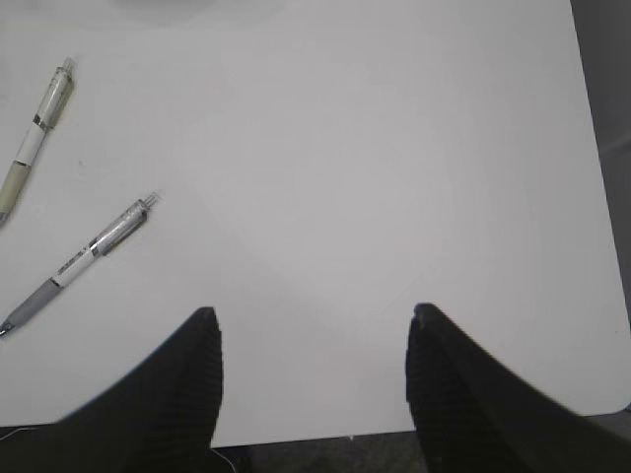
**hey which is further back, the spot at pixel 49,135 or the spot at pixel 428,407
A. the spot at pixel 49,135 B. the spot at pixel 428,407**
A.

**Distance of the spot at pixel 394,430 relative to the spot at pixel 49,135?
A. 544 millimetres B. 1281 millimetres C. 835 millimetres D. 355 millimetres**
D.

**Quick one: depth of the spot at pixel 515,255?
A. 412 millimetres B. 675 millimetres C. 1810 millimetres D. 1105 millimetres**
A.

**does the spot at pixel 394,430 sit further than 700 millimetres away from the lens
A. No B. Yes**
A.

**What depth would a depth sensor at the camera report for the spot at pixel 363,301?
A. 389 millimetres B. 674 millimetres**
A.

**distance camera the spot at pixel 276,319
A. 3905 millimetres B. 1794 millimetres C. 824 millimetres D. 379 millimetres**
D.

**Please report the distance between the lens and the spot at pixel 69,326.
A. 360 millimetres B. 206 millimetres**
A.

